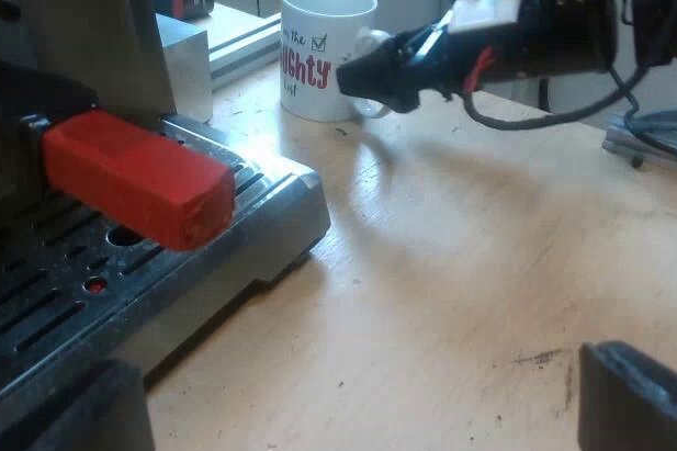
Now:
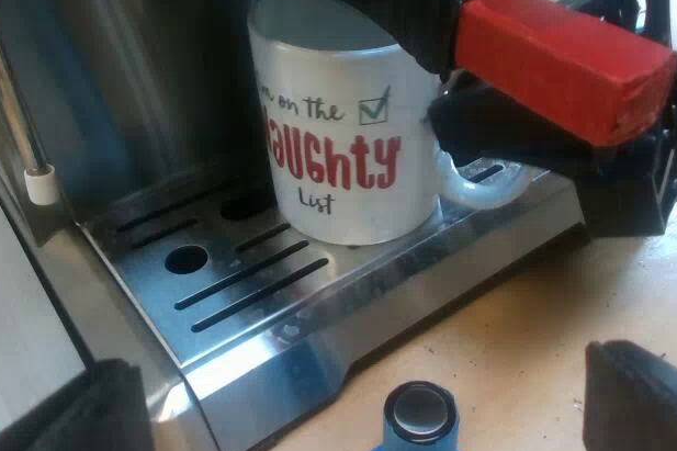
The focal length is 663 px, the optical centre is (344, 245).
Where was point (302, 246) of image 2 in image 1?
out of view
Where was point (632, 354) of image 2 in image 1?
on the gripper
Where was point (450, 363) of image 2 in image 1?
hidden
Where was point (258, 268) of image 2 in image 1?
out of view
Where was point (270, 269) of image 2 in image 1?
out of view
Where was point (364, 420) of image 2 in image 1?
out of view
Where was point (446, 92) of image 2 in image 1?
hidden
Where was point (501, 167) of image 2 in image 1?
hidden
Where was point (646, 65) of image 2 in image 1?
[204, 183]
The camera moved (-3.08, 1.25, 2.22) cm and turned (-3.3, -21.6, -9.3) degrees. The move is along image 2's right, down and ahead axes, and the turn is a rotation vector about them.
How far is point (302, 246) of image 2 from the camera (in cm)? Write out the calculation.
In image 1: out of view, so can't triangulate
Depth by eye: about 30.6 cm
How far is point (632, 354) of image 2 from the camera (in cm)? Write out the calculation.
In image 1: it moves with the camera, so can't triangulate
Depth by eye: about 10.6 cm
